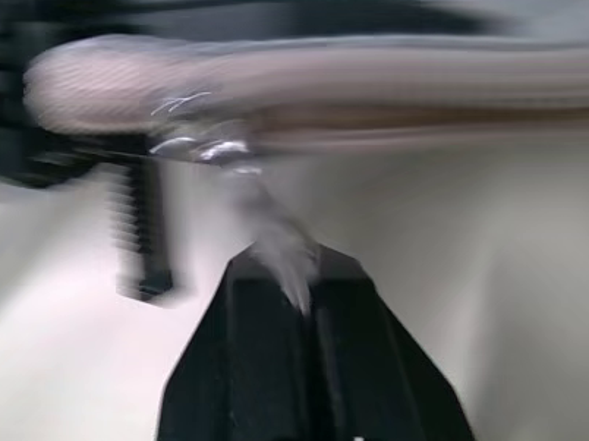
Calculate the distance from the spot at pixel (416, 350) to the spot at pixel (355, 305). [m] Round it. About 0.01 m apart.
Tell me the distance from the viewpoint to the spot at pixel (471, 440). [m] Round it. It's about 0.06 m away.
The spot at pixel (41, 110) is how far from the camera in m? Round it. Close to 0.09 m.
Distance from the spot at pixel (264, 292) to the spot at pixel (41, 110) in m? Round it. Just about 0.05 m.
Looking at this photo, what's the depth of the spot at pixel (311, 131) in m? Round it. Estimated at 0.08 m.
